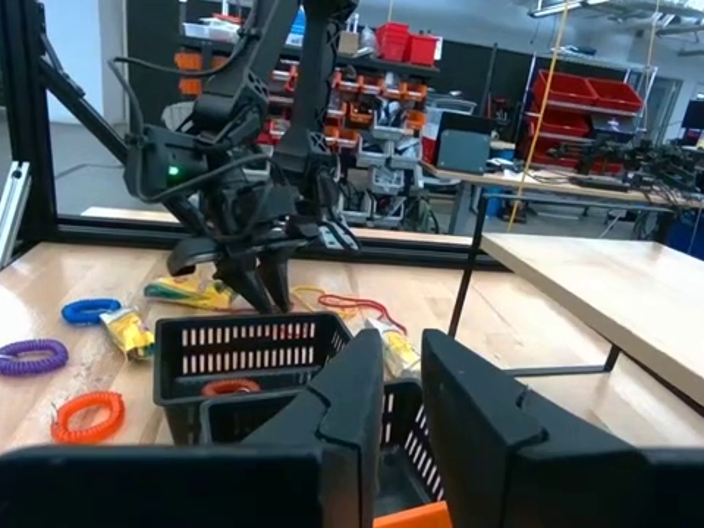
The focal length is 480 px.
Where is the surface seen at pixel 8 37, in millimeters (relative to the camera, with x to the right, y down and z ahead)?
(-400, -263, 549)

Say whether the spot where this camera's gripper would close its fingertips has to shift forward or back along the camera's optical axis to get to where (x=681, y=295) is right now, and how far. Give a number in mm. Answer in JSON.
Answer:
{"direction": "forward", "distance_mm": 222}

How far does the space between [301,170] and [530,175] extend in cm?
204.6

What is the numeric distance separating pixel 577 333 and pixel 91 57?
4723mm

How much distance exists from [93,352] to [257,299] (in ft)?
0.539

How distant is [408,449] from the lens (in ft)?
1.118

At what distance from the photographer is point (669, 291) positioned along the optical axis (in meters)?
0.339

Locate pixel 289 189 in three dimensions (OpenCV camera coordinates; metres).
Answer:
(-0.068, -0.081, 0.520)

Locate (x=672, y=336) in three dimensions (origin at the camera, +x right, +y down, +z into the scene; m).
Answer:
(0.179, 0.041, 0.263)

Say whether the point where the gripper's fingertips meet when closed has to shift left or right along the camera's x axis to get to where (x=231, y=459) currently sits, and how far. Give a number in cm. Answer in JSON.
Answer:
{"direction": "left", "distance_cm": 2.0}

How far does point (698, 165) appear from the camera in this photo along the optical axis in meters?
2.905

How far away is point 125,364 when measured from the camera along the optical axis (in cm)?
41.3

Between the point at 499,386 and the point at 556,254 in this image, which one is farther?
the point at 556,254

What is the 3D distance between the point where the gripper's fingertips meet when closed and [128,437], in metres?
0.301

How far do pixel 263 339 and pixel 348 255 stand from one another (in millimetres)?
322

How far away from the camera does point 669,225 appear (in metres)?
2.723

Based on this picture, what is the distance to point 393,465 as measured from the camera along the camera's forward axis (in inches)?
13.26

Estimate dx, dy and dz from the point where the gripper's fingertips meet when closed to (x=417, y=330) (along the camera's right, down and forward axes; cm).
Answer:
(6.4, 5.7, 43.5)

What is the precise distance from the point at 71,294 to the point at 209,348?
226mm

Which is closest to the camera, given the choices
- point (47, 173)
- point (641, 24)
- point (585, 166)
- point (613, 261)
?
point (613, 261)

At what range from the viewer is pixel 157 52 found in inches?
134.60

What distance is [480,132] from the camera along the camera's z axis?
7.255ft

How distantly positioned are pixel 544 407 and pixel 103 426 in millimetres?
348

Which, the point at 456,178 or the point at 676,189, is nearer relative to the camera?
the point at 456,178

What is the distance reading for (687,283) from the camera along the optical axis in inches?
14.11

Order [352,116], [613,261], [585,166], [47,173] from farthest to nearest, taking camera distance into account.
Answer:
[585,166], [352,116], [47,173], [613,261]

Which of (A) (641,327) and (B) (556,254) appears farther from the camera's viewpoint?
(B) (556,254)
